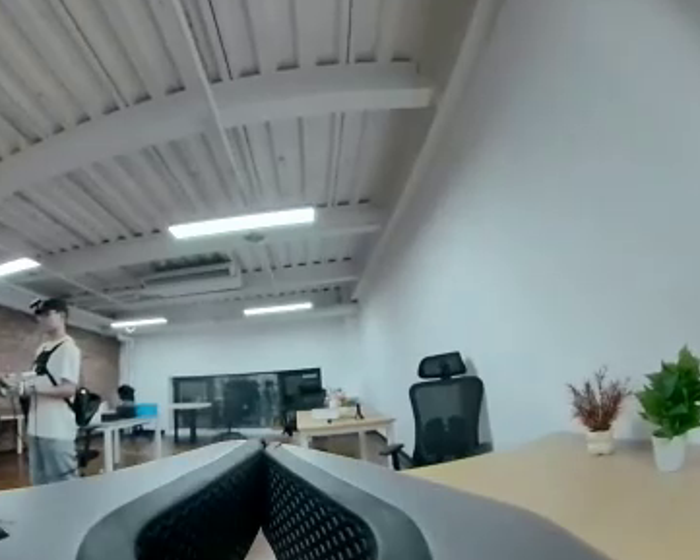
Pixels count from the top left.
<question>distance camera point <262, 41></question>
<answer>2.00 m</answer>
<question>What's the spatial distance between point <439, 115> and point <454, 235>?</question>
<answer>1.09 m</answer>
<question>Which of point <317, 229> or point <454, 235> is the shorter distance from the camera?</question>
<answer>Point <454, 235></answer>
